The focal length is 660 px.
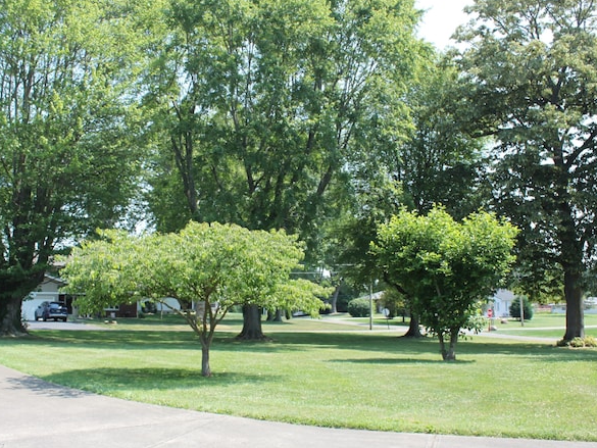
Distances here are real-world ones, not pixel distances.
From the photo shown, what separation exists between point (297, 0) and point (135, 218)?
1554 centimetres

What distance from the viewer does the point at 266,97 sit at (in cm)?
3147

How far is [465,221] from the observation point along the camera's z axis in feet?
68.5

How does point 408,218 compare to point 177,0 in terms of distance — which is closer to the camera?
point 408,218

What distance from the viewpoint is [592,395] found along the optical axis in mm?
12362

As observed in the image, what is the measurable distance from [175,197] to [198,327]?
23.0 m

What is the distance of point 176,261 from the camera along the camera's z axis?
518 inches

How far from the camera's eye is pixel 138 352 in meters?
22.6

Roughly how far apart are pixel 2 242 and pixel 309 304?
67.3 feet

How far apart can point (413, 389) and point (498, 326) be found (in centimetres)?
5222

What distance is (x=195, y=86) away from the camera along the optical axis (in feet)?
106

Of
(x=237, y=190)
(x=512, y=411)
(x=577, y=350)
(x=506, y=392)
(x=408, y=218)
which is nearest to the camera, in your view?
(x=512, y=411)

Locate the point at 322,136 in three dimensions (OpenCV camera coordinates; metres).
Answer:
(1.13, -4.06, 30.46)

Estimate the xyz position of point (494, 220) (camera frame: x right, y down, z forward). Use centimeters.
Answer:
(620, -10, 2083)

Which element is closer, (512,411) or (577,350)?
(512,411)

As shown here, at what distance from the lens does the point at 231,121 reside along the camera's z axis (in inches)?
1425

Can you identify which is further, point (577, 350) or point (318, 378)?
point (577, 350)

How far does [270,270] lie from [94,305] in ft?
12.9

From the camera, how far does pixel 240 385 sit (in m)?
13.6

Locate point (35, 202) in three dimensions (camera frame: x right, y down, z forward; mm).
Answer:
(-12329, -1003, 30840)

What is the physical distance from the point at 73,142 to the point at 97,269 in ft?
59.2

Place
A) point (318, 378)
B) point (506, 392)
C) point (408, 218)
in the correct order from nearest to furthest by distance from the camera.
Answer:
point (506, 392)
point (318, 378)
point (408, 218)

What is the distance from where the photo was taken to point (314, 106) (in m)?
31.6
